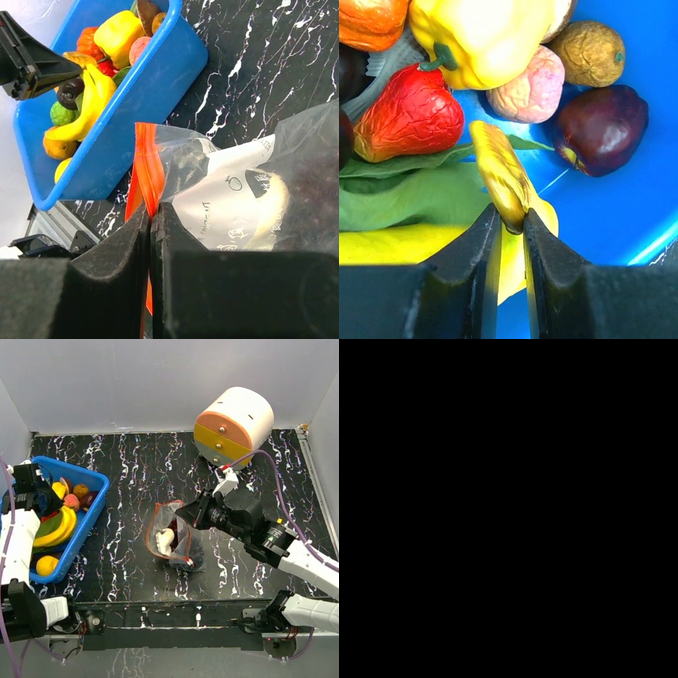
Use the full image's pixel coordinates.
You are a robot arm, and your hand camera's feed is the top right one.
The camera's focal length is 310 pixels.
The yellow banana at [501, 169] and the dark plum at [600, 127] are 4.9 inches apart.
The distance from the camera to the yellow banana at [501, 169] comes out to 5.2 inches.
From the image, the width of the dark plum at [600, 127] is estimated at 3.1 inches.
In the comparison between the yellow pepper at [483, 39] and the dark plum at [600, 127], the closer to the camera is the yellow pepper.
